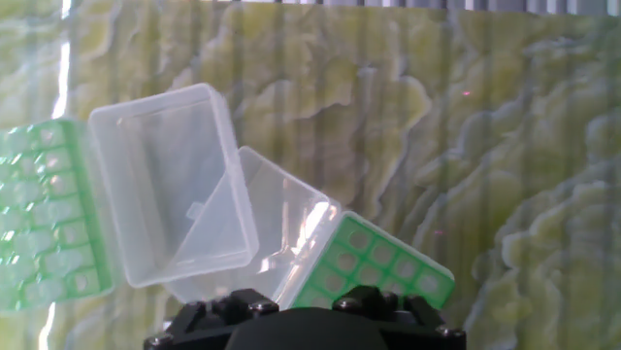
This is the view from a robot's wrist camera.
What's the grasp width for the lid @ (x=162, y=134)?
3.7 inches
